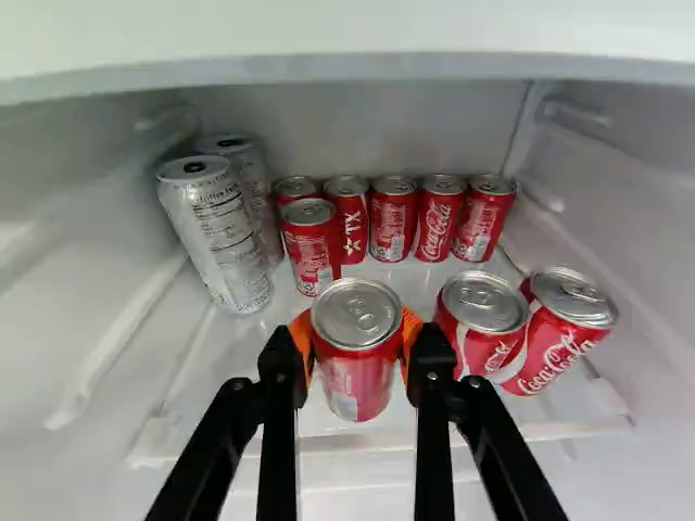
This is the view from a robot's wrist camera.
Tell me how far it is between the point at column 330, row 204 and the shelf at column 234, row 352. Use a full sentence. Measured in 3D, the distance from the point at column 330, row 204 to the shelf at column 234, row 352 is 18.7 centimetres.
Tell me how far it is between the point at column 140, row 331 and the point at column 424, row 492. Use a full sentence. Measured in 3D, the distance from the point at column 140, row 331 to the point at column 424, row 492 is 22.4 centimetres.
Tell me how far it is between the point at column 150, row 504 and the point at column 510, row 449. Use a full sentence. Measured in 3D, the distance from the point at column 150, row 504 to the point at column 510, row 449 is 27.5 centimetres.
Tell me how far it is between the point at column 566, row 487 and the point at column 430, row 351. Use a full sentence. Measured in 3D, the distance from the point at column 566, row 487 to the point at column 430, row 351 is 26.7 centimetres.
How much distance separates the camera from the point at column 430, row 351? Use a full sentence. From where the picture was taken, the point at column 430, row 351 is about 12.3 centimetres away.
Estimate the distance from the camera to the shelf at column 234, row 352. Use a full sentence. In this image, the depth of the shelf at column 234, row 352 is roughly 27.4 centimetres.
